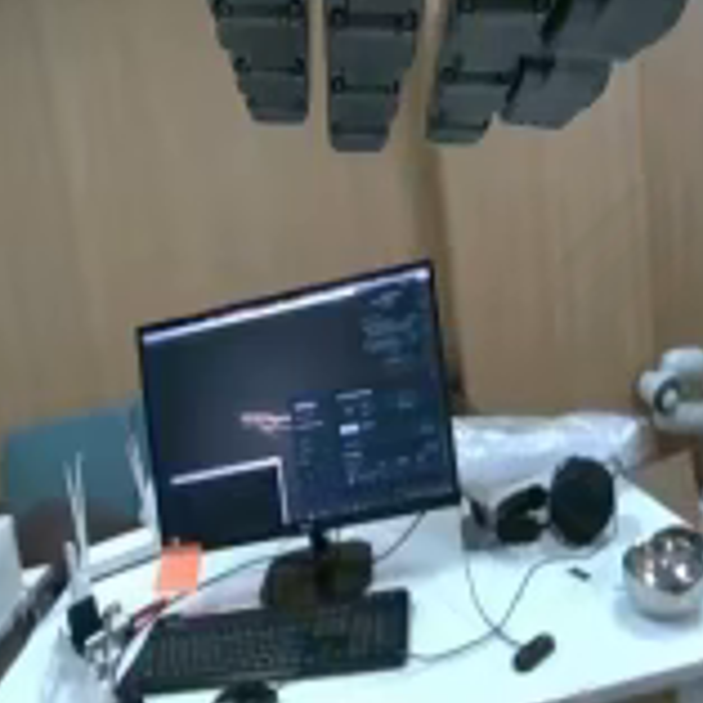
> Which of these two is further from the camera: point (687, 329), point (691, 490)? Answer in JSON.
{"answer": "point (687, 329)"}
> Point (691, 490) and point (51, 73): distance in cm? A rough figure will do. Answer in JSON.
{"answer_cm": 286}
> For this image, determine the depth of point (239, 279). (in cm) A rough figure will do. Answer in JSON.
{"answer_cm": 280}
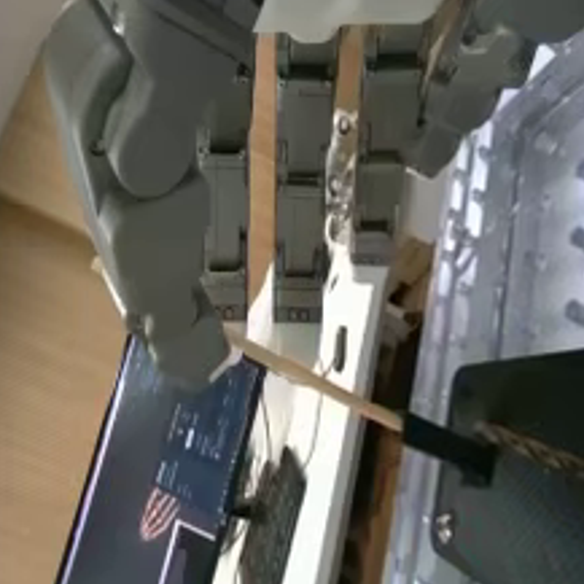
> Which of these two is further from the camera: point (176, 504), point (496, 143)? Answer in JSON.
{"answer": "point (176, 504)"}
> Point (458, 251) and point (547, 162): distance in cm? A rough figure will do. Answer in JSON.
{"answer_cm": 6}
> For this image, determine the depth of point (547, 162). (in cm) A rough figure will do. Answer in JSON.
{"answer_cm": 20}
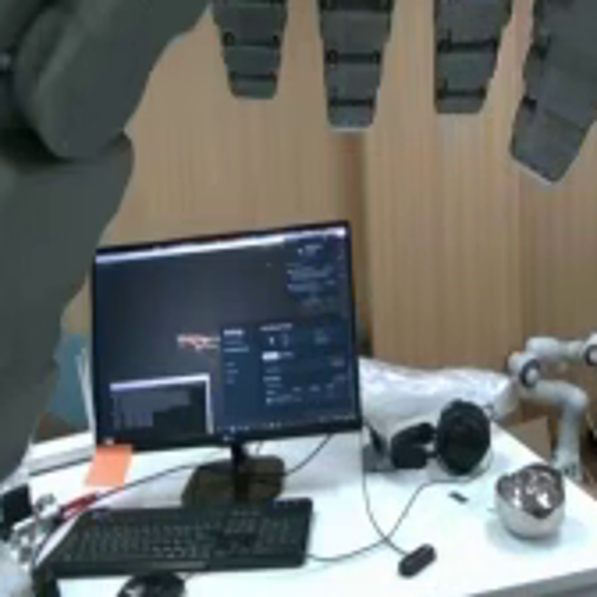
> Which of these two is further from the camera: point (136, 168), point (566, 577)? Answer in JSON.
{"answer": "point (136, 168)"}
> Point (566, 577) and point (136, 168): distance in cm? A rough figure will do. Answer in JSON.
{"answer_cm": 250}
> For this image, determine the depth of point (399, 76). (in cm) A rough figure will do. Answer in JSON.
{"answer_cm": 246}
